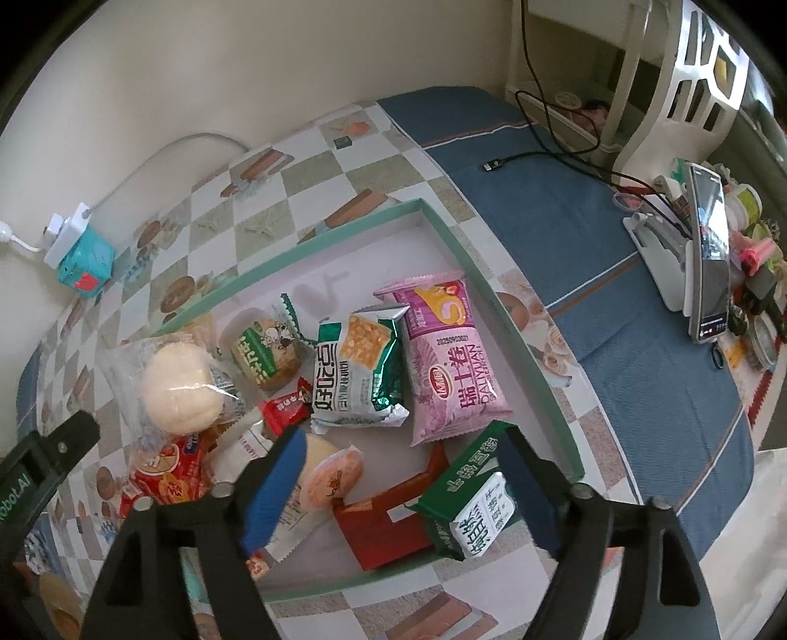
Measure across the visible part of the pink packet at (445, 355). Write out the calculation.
Real span ≈ 9.2 cm
Opposite edges: (429, 284), (463, 433)
Span in the image = √((463 - 429)² + (433 - 284)²) = 153 px
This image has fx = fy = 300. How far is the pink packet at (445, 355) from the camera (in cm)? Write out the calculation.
Distance from the camera = focal length · real span / span in the image = 300 · 9.2 / 153 = 18.0 cm
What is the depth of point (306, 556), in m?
0.164
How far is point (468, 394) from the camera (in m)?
0.161
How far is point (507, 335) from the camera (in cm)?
18.6
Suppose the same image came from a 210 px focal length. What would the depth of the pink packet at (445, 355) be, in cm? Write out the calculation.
Distance from the camera = focal length · real span / span in the image = 210 · 9.2 / 153 = 12.6 cm
